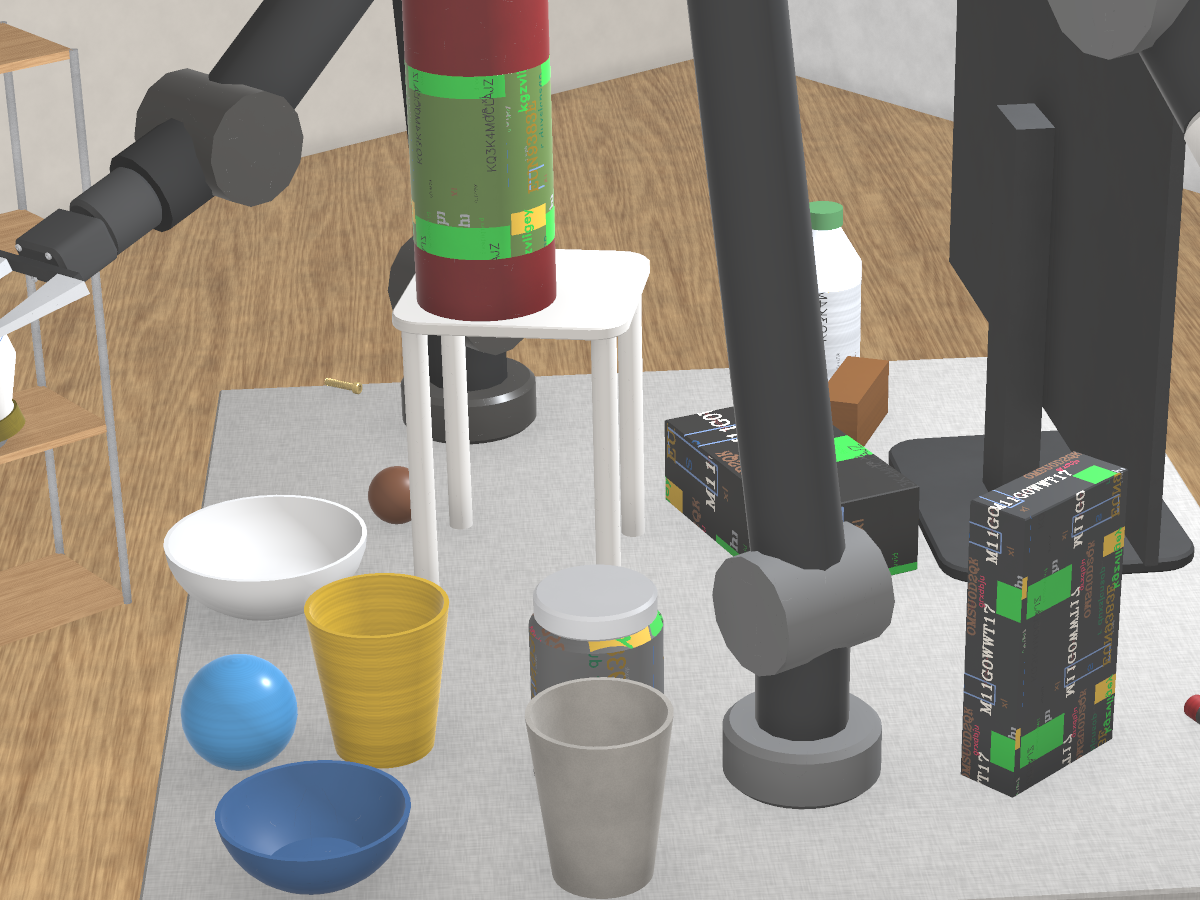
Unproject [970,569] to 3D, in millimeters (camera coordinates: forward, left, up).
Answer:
(1536, -204, -66)

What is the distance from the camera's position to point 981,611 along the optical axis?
153.9 cm

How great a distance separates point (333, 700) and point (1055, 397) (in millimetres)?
535

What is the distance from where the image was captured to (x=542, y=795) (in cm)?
146.8

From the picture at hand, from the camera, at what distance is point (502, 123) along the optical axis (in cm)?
166.9

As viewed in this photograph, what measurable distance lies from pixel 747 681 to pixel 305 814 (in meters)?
0.30

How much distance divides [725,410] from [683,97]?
384.0cm

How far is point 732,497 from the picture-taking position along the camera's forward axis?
6.036ft

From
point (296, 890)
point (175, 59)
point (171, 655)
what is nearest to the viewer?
point (296, 890)

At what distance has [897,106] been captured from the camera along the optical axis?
5618 mm

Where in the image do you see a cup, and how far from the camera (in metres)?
[380, 670], 1.574 metres

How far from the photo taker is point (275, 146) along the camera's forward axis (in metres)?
1.83

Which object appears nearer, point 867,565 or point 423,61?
point 867,565

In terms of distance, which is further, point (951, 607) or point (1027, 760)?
point (951, 607)

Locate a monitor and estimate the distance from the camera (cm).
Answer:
(1059, 274), 179.7 cm

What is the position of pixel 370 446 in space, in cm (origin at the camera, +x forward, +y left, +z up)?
(204.0, 16.7, 0.3)

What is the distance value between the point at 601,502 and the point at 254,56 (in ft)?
1.23

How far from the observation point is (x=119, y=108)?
16.720 feet

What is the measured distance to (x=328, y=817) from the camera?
1.54 metres
